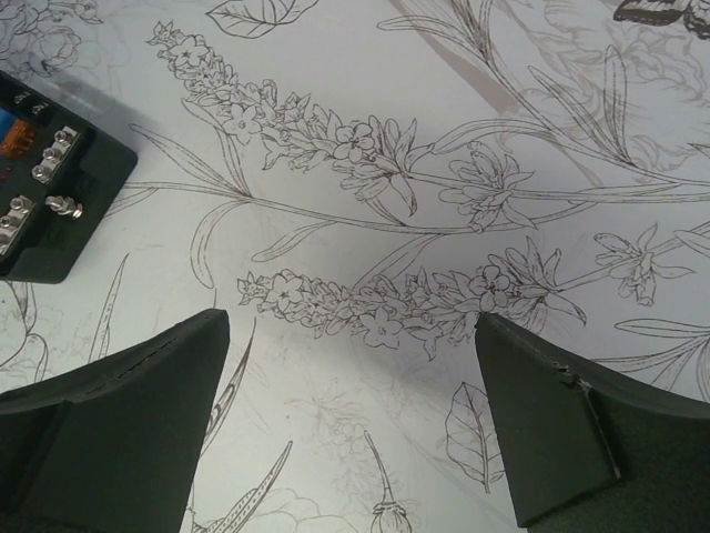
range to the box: 20.8 cm.
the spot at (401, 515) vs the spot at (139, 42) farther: The spot at (139, 42).
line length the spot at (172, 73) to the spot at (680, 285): 28.3 cm.
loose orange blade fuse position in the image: Not in this picture.
